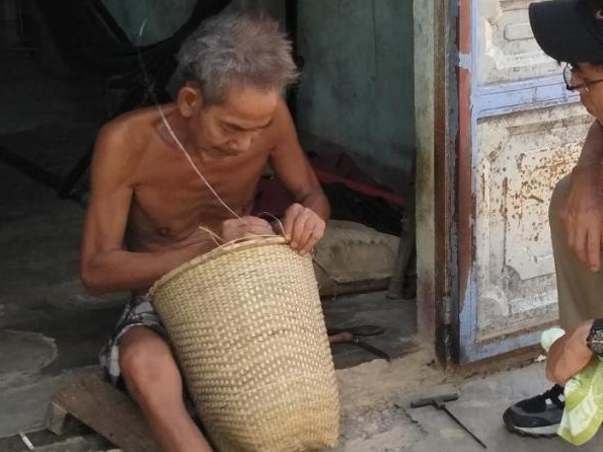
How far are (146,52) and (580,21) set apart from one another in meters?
3.10

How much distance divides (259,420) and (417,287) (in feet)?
3.76

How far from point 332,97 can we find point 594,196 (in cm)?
234

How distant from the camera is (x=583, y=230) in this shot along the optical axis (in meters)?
3.35

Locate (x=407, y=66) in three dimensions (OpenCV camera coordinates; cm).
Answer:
(43, -65, 493)

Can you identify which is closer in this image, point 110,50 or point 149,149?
point 149,149

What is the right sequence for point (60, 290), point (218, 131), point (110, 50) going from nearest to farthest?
point (218, 131) → point (60, 290) → point (110, 50)

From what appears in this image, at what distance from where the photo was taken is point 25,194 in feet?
19.5

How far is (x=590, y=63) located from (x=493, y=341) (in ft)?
4.42

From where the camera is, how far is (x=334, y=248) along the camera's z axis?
454cm

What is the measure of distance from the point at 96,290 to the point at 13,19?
235 inches

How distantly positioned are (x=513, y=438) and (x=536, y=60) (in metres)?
1.16

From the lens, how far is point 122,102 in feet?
18.8

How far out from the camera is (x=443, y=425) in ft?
11.9

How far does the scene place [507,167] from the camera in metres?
3.78

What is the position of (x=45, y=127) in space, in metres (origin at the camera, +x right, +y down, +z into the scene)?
(-1.47, -0.57, 7.22)

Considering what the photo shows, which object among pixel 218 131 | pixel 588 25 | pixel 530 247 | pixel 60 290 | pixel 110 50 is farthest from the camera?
pixel 110 50

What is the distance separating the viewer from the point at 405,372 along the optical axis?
3912 millimetres

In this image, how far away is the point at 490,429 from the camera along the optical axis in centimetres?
359

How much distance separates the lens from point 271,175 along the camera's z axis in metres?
5.08

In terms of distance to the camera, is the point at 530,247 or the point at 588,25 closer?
the point at 588,25

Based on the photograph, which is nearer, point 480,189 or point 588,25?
point 588,25

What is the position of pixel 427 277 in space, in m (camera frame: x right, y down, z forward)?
(0.41, 0.17, 3.91)
